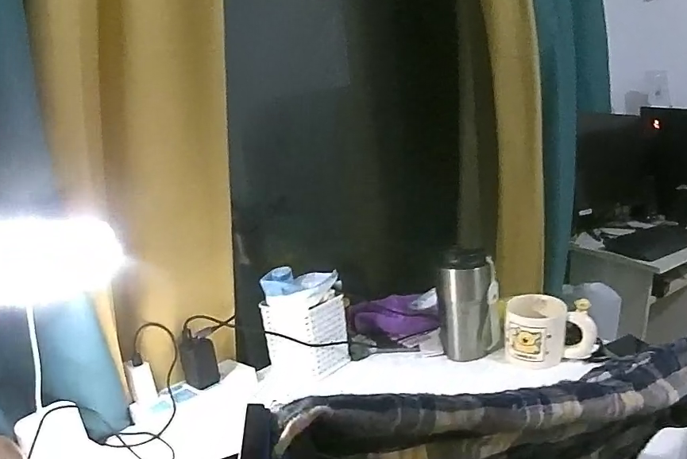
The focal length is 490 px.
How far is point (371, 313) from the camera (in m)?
0.803
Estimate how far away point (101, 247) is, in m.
0.456
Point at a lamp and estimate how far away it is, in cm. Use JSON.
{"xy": [7, 262], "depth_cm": 37.6}
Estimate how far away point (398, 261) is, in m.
0.978
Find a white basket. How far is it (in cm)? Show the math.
Position in the image: (320, 324)
Edge pixels: (266, 339), (347, 334)
Size in the image = sqrt((347 - 266)^2 + (339 - 334)^2) = 81 px
Actual size ≈ 12.3 cm
Depth = focal length * actual size / size in the image = 490 * 12.3 / 81 = 74.4 cm
